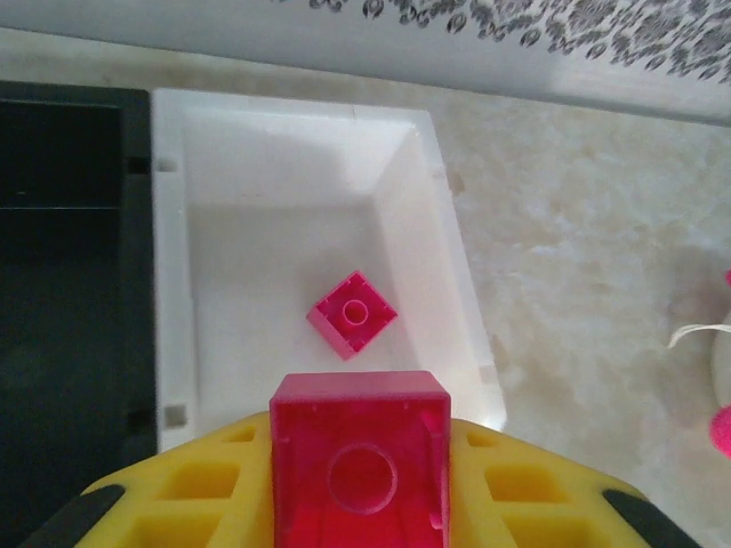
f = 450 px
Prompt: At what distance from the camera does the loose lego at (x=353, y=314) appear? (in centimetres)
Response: Approx. 22.5cm

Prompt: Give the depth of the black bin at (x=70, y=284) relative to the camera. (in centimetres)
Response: Approx. 21.1cm

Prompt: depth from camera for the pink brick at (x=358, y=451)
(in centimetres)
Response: Approx. 7.7cm

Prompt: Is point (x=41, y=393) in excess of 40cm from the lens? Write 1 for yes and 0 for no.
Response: 0

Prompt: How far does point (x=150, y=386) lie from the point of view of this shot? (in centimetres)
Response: Approx. 13.8cm

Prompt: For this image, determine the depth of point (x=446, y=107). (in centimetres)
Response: Approx. 32.5cm

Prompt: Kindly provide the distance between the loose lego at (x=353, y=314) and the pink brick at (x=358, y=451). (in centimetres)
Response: Approx. 14.9cm

